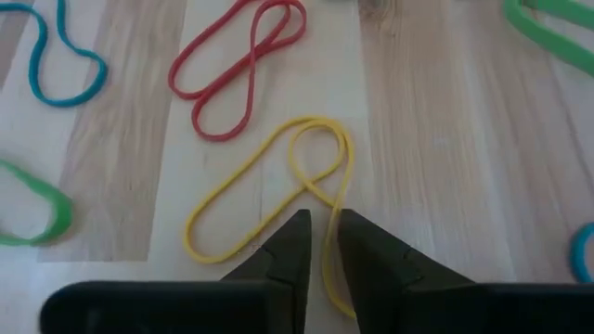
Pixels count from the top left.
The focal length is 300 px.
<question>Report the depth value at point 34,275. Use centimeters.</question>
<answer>10.5</answer>
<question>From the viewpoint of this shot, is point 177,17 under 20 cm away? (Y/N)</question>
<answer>Y.</answer>
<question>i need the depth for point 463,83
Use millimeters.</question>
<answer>114</answer>
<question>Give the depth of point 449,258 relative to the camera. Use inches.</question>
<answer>3.7</answer>
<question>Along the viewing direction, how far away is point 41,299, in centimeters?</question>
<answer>10.3</answer>
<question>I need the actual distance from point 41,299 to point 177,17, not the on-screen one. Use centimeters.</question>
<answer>12.2</answer>
